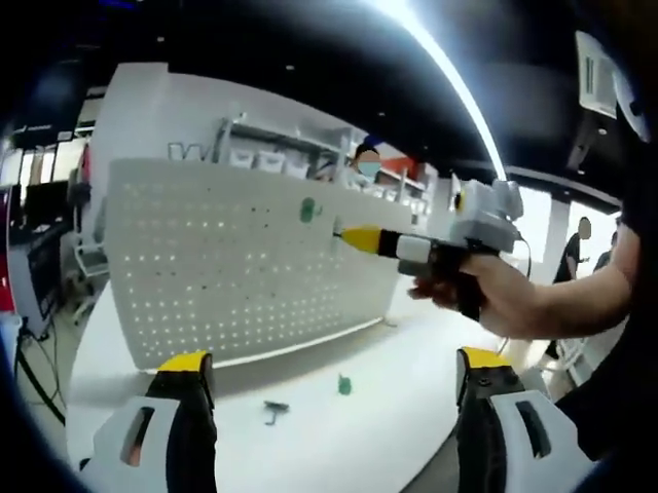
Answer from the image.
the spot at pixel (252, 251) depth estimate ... 1.1 ft.
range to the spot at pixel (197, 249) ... 0.9 ft.
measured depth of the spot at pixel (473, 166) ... 12.8 ft.
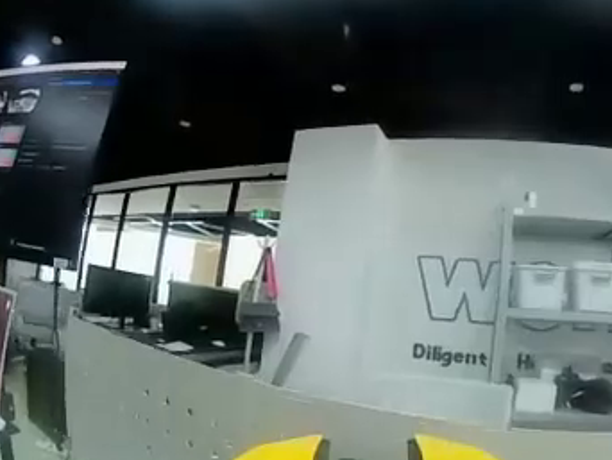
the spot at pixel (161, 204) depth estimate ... 16.0 ft.
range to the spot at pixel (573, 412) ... 5.1 ft.
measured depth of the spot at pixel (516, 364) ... 6.9 ft.
